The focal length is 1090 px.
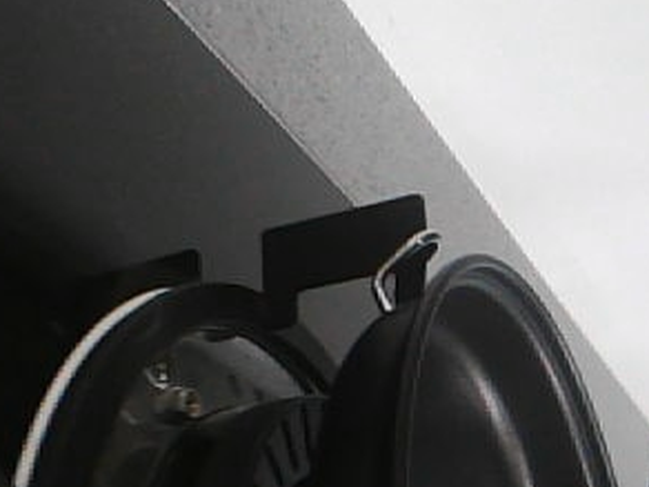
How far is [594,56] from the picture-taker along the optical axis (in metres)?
0.502

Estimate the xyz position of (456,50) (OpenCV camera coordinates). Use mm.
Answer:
(61, -88, 502)

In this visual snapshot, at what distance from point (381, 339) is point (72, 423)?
0.069 metres

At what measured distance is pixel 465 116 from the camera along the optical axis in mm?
549

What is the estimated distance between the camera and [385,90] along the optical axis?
49.9 cm

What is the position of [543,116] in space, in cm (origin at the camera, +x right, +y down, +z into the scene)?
(11.0, -6.3, 54.6)

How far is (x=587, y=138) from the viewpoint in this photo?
560 mm

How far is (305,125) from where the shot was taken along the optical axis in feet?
1.351

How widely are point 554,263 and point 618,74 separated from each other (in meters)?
0.194

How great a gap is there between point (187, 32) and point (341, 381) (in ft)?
0.524

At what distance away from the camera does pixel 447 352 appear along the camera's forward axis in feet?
0.923

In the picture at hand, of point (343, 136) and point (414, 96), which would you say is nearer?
point (343, 136)

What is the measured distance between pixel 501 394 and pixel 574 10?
0.232 m

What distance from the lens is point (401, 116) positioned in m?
0.510

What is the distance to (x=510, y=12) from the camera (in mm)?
477

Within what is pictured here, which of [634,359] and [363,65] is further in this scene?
[634,359]

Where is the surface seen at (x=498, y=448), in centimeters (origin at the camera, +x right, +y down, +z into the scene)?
(5.0, 5.8, 30.6)

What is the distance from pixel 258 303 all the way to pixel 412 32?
0.222 metres

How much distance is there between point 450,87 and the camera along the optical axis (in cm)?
52.7

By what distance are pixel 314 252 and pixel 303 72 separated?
13.2cm

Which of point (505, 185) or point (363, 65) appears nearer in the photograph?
point (363, 65)

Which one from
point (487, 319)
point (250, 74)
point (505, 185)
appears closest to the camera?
point (487, 319)

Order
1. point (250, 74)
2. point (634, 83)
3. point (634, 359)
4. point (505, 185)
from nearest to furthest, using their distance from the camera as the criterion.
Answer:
point (250, 74) → point (634, 83) → point (505, 185) → point (634, 359)
